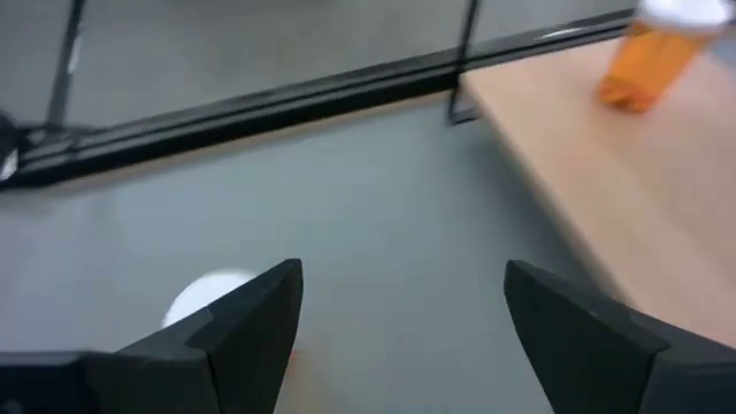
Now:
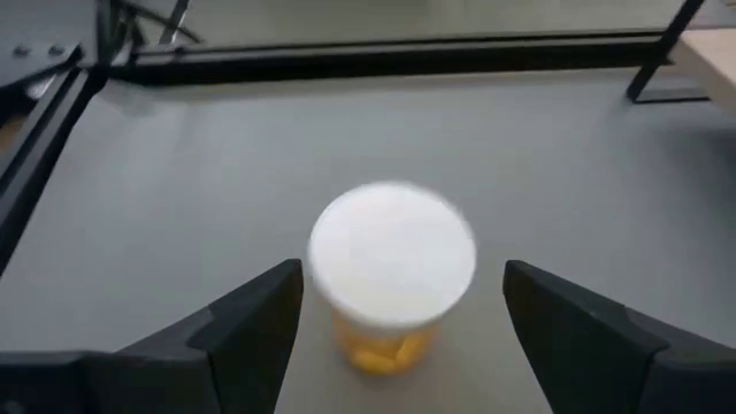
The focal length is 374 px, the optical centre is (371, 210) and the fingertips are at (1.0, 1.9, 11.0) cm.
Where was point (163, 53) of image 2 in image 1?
[55, 154]
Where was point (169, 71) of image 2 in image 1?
[62, 170]
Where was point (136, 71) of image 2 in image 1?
[26, 176]
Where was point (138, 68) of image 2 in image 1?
[29, 173]
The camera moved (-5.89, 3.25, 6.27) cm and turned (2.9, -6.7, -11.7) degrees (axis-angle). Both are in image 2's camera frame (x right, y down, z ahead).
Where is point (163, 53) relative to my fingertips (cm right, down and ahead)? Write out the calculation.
Match in image 1: (55, 154)
Lens distortion: small
Without the rotation = (55, 154) rotated by (-2.9, 6.7, 11.7) degrees = (140, 124)
Shift in y = 124 - 53 = 71 px
Pixels from centre = 124 - 210 = -86 px
Depth = (focal length × move down - pixels from centre × move ahead) / shift = (374 × 3.25 - (-86) × 6.27) / 71 = (1215.5 - (-539.22)) / 71 = 1754.72 / 71 = 24.7 cm
Right of the camera = (x - centre x) × depth / focal length = (163 - 371) × 24.7 / 374 = -13.7 cm
Down from the camera = (y - centre y) × depth / focal length = (53 - 210) × 24.7 / 374 = -10.4 cm
Offset = (right, down, depth) - fingertips = (-13.7, -10.4, 24.7) - (1.0, 1.9, 11.0) = (-14.7, -12.3, 13.7) cm
Would the fingertips close on that exact spot? no
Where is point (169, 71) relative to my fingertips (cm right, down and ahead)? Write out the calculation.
Match in image 1: (62, 170)
Lens distortion: small
Without the rotation = (62, 170) rotated by (-2.9, 6.7, 11.7) degrees = (142, 139)
Shift in y = 139 - 71 = 68 px
Pixels from centre = 139 - 210 = -71 px
Depth = (focal length × move down - pixels from centre × move ahead) / shift = (374 × 3.25 - (-71) × 6.27) / 68 = (1215.5 - (-445.17)) / 68 = 1660.67 / 68 = 24.4 cm
Right of the camera = (x - centre x) × depth / focal length = (169 - 371) × 24.4 / 374 = -13.2 cm
Down from the camera = (y - centre y) × depth / focal length = (71 - 210) × 24.4 / 374 = -9.1 cm
Offset = (right, down, depth) - fingertips = (-13.2, -9.1, 24.4) - (1.0, 1.9, 11.0) = (-14.2, -11.0, 13.4) cm
Would the fingertips close on that exact spot? no
